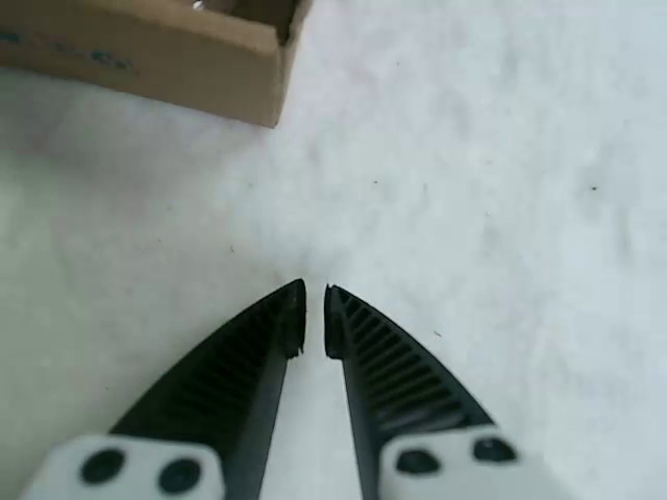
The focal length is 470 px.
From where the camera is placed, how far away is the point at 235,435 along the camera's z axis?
87 millimetres

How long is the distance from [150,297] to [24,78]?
0.271 feet

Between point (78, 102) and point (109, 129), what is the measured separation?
0.041 feet

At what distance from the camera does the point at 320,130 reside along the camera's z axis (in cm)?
16.9

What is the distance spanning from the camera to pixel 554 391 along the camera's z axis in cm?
17.4

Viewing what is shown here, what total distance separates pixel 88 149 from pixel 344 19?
0.328 ft

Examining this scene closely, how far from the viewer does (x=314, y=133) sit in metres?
0.17

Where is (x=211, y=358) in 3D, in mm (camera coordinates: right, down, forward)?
(-30, 25, 107)

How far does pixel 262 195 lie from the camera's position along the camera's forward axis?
0.16 metres

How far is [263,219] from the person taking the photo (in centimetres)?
16.2

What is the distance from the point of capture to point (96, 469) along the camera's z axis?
0.08 m

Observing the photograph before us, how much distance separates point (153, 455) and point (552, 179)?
0.542ft

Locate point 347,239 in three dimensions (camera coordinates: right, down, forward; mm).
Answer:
(2, -4, 167)

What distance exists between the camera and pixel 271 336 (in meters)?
0.12

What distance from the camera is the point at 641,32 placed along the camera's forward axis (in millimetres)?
191

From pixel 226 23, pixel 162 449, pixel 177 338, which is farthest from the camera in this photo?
pixel 177 338

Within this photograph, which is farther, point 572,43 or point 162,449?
point 572,43

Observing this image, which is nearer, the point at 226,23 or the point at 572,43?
the point at 226,23

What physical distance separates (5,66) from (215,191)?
7.8 cm

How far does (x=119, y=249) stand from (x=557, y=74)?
175mm

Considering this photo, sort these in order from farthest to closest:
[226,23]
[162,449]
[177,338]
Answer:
[177,338] → [226,23] → [162,449]

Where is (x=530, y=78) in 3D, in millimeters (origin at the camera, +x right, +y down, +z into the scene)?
(74, -67, 184)
